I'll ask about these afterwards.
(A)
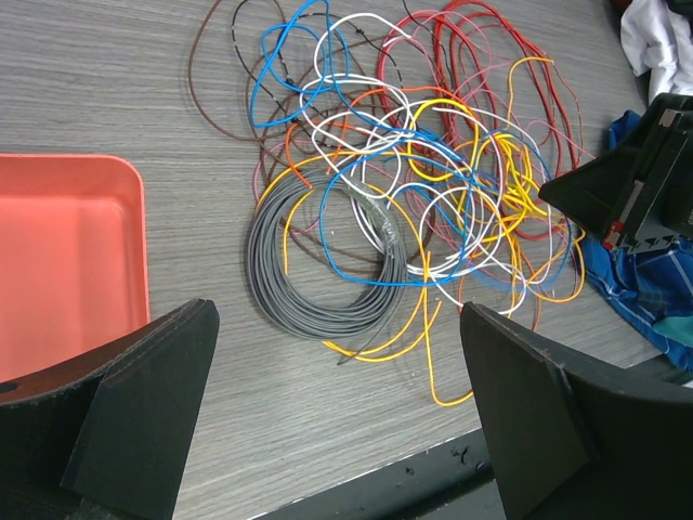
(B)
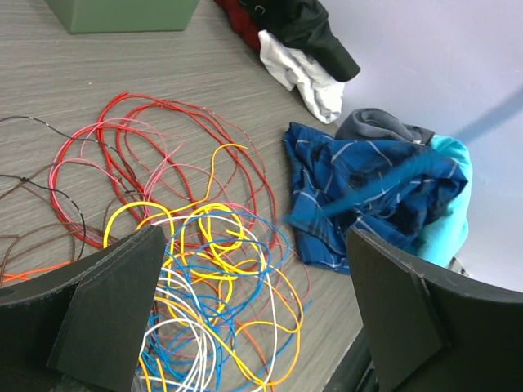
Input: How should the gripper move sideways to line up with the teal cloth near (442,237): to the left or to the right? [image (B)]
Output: right
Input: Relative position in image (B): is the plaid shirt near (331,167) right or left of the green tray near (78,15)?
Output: right
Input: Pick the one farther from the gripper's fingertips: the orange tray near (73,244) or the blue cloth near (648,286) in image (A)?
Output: the blue cloth
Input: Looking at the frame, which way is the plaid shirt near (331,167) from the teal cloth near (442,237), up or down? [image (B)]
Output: up
